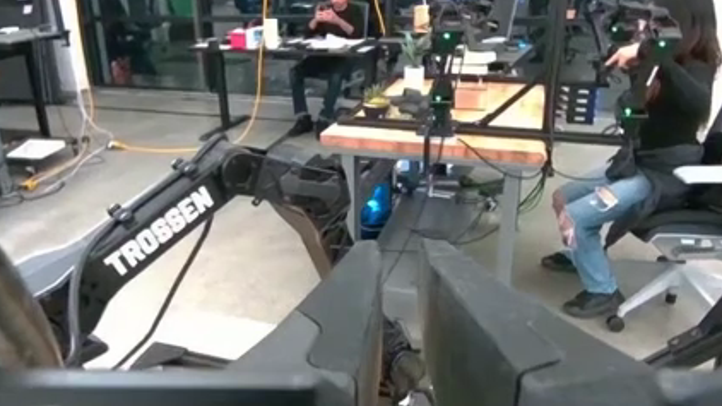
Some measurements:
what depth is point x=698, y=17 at 1.75 m
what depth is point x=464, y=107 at 2.12 m
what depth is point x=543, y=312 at 0.08 m
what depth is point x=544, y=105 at 2.09 m
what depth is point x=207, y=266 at 2.76 m
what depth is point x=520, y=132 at 1.87 m
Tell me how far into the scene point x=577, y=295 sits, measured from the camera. 2.26 m
